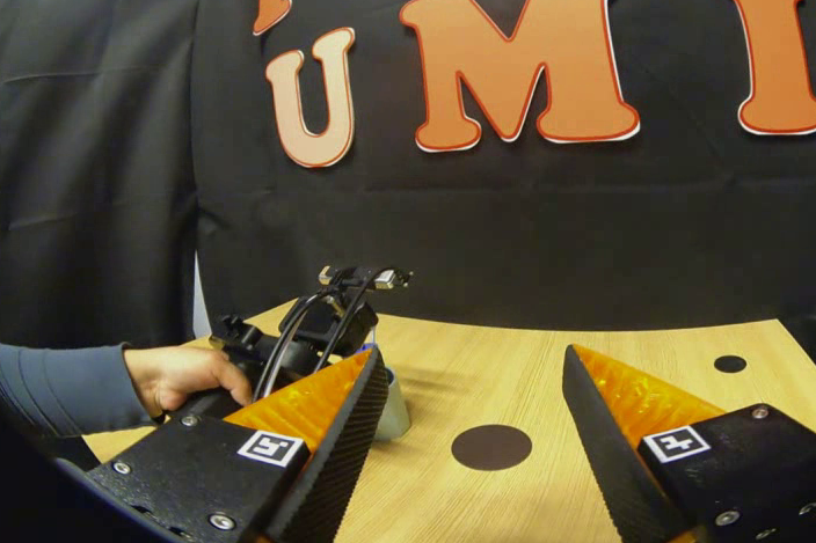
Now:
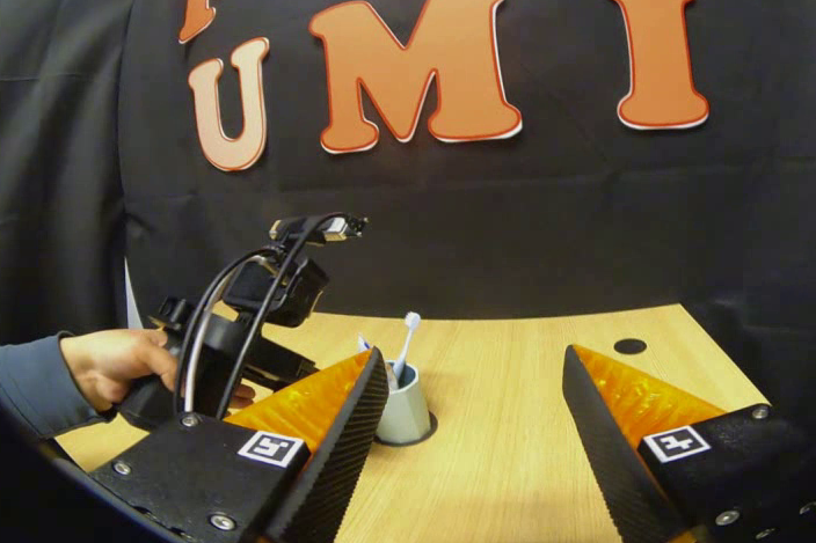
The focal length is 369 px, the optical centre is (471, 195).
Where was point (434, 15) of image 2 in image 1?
[539, 5]
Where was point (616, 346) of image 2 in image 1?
[715, 363]
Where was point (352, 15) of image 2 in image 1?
[448, 4]
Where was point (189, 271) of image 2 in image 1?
[265, 269]
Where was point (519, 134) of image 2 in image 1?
[637, 136]
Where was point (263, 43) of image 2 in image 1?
[348, 33]
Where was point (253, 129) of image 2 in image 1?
[339, 124]
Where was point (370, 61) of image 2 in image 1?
[470, 54]
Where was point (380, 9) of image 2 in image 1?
out of view
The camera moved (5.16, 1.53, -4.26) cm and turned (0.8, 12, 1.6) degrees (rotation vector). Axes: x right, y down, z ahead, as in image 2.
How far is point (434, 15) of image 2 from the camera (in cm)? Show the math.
Same point in image 1: (539, 5)
Lens distortion: too large to triangulate
Depth by eye ≈ 54.1 cm
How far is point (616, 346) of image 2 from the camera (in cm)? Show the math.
Same point in image 1: (715, 363)
Lens distortion: too large to triangulate
Depth by eye ≈ 49.6 cm
